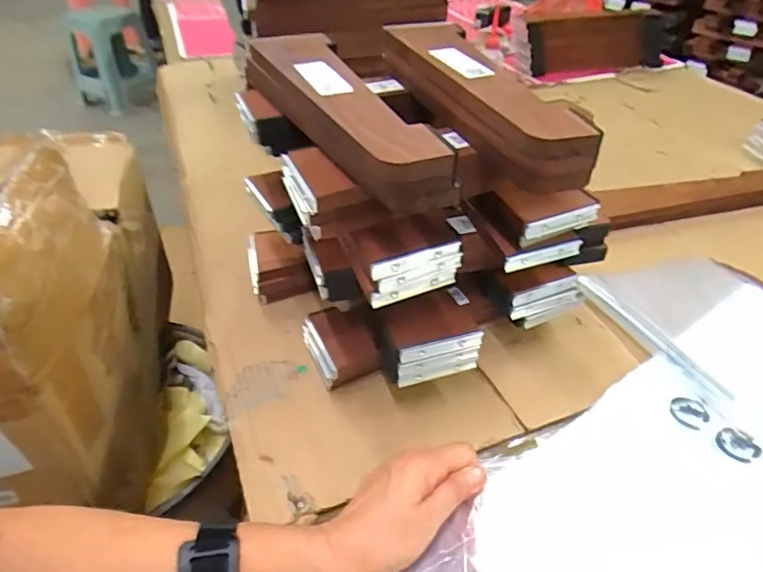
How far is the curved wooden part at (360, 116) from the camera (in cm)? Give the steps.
Edge pixels: (259, 38), (446, 207)
Actual size ≈ 22.0 cm
Size in the image = √((446 − 259)² + (207 − 38)²) = 252 px
Focal length ≈ 530 px
Depth = focal length × actual size / size in the image = 530 × 22.0 / 252 = 46.3 cm
